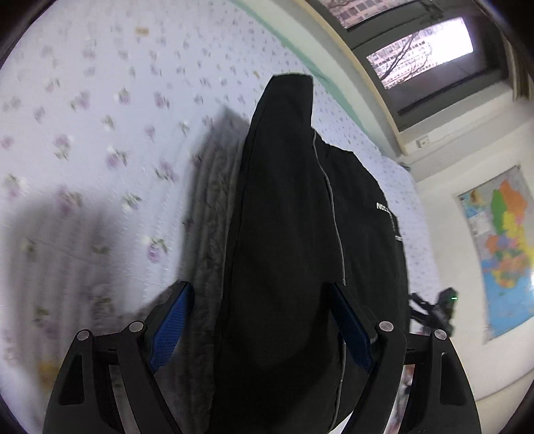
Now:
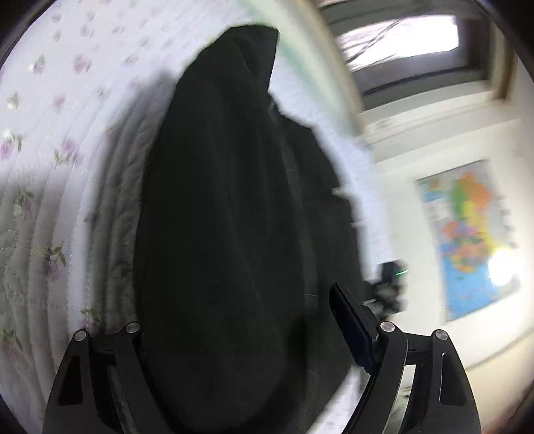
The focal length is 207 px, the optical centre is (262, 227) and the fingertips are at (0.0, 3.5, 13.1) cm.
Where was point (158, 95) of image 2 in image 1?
[225, 130]
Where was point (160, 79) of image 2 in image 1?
[225, 116]
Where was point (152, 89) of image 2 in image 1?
[220, 125]
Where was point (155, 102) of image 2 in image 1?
[224, 135]
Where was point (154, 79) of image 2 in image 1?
[221, 116]
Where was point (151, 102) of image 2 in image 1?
[221, 136]
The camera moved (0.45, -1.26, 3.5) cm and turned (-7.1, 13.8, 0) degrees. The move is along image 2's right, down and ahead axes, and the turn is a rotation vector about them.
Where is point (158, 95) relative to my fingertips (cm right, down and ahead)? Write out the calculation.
In image 1: (225, 130)
Lens distortion: too large to triangulate
Estimated depth: about 11.8 cm
Right of the camera: about -7.9 cm
Down from the camera: about -9.9 cm
From the fingertips = (right, down, depth) - fingertips = (-7.9, -9.9, 11.8) - (0.0, 3.5, 13.1) = (-7.9, -13.4, -1.3) cm
If I closed now, would that point be between the fingertips? no
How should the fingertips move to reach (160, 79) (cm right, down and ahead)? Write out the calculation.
In image 1: (225, 116)
Lens distortion: too large to triangulate
Estimated depth: about 11.9 cm
Right of the camera: about -8.2 cm
Down from the camera: about -11.9 cm
From the fingertips = (right, down, depth) - fingertips = (-8.2, -11.9, 11.9) - (0.0, 3.5, 13.1) = (-8.2, -15.4, -1.2) cm
If I closed now, would that point be between the fingertips? no
